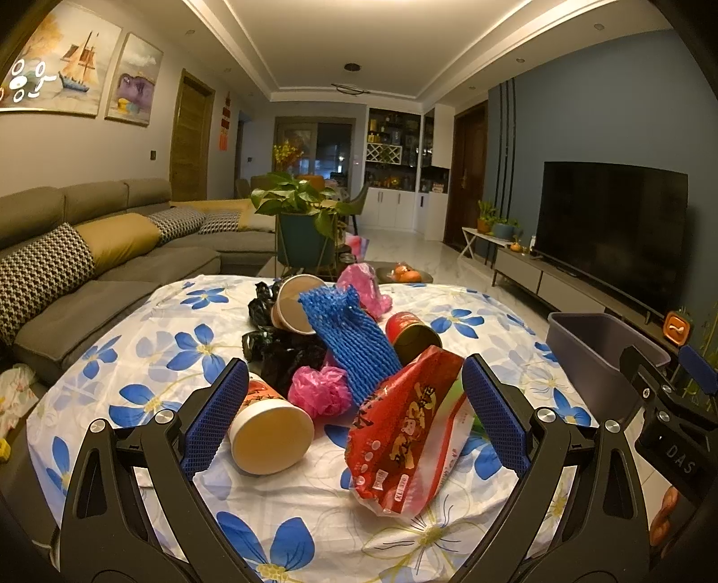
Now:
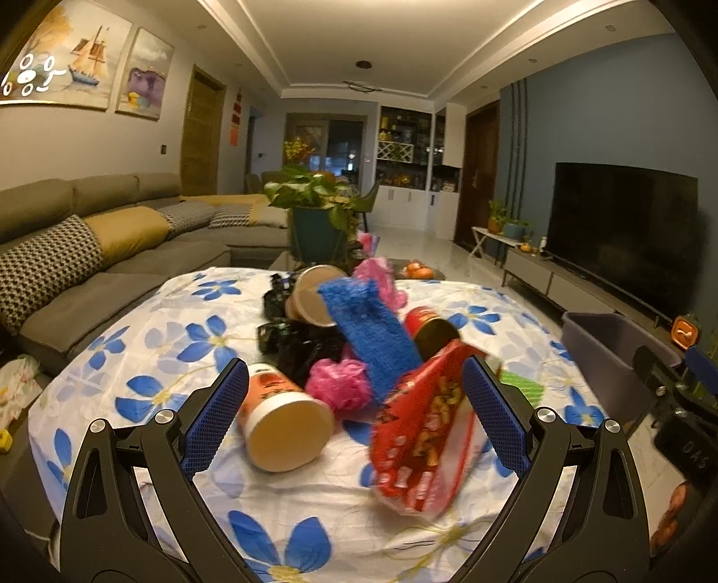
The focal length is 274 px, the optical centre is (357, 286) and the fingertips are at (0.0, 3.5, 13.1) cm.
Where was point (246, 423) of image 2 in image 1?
[230, 429]
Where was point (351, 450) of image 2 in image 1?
[332, 454]
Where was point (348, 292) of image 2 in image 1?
[329, 301]
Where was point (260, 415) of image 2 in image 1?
[243, 421]
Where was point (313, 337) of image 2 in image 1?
[296, 345]
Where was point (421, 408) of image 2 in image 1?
[397, 414]
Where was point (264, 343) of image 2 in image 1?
[249, 351]
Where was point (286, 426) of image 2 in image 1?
[268, 431]
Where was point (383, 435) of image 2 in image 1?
[358, 440]
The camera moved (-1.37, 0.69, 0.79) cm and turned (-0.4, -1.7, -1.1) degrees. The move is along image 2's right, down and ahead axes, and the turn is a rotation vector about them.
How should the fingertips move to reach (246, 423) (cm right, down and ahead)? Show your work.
Same point in image 1: (230, 429)
Lens distortion: too large to triangulate
Depth ≈ 17.2 cm
Right of the camera ≈ -8.2 cm
Down from the camera ≈ 10.2 cm
Offset = (right, down, depth) - fingertips = (-8.2, 10.2, 17.2) - (0.0, 3.5, 13.1) = (-8.2, 6.7, 4.1) cm
Is that point where the fingertips would close? no
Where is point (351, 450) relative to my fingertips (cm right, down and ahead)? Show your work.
Same point in image 1: (332, 454)
Lens distortion: too large to triangulate
Depth ≈ 21.1 cm
Right of the camera ≈ -0.6 cm
Down from the camera ≈ 14.6 cm
Offset = (right, down, depth) - fingertips = (-0.6, 14.6, 21.1) - (0.0, 3.5, 13.1) = (-0.6, 11.1, 8.0) cm
Is that point where the fingertips would close? no
